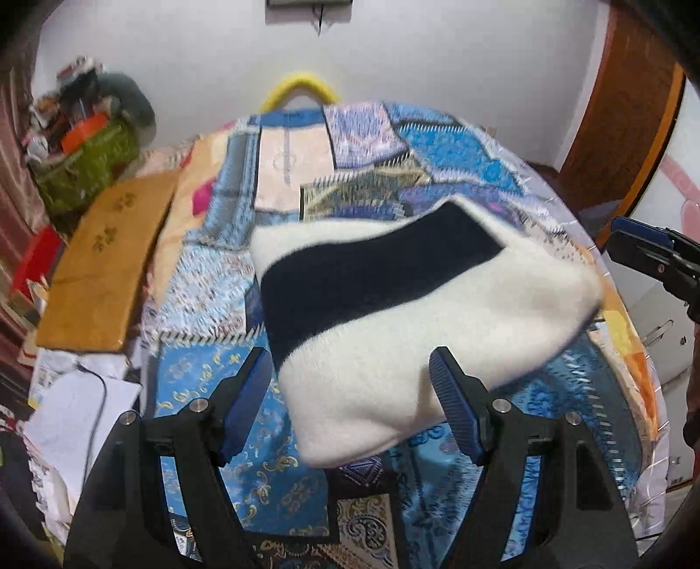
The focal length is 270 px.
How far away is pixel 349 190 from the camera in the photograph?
479mm

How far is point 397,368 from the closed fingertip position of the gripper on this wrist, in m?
0.026

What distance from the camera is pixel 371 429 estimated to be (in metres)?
0.133

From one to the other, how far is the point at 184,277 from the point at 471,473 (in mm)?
363

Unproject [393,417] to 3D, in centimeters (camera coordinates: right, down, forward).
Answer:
(2.3, 7.3, 13.1)

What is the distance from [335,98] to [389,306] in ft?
4.732

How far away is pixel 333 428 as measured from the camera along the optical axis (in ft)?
0.434

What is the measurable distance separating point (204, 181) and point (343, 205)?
30.7 cm

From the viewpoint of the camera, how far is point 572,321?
0.364ft

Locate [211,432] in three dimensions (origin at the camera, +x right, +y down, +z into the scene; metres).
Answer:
(-0.041, 0.045, 0.063)

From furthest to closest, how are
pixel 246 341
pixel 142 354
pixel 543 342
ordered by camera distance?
pixel 142 354 → pixel 246 341 → pixel 543 342

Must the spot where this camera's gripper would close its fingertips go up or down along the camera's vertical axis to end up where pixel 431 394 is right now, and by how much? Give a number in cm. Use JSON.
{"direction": "down", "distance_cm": 2.4}

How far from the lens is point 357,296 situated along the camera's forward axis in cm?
17.9

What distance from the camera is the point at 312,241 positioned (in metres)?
0.245

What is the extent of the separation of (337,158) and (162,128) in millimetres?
1321

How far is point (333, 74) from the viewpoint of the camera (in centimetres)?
109.7

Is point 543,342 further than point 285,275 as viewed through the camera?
No

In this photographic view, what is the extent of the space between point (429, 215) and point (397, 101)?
1442 mm

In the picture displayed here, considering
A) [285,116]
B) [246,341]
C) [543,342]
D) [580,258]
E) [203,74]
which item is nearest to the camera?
[543,342]

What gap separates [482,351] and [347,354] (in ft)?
0.238

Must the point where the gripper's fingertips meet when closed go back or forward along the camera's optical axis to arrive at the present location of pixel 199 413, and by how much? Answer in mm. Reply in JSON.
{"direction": "back", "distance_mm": 65}

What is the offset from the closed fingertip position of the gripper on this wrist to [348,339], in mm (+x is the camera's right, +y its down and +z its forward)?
(-1, -3, 18)

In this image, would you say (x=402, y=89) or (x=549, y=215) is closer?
(x=549, y=215)

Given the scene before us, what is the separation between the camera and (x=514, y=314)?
13.1 cm

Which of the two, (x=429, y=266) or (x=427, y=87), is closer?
(x=429, y=266)

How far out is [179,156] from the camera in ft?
2.234

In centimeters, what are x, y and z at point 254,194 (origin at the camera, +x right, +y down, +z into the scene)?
(-18.2, -16.5, 46.6)
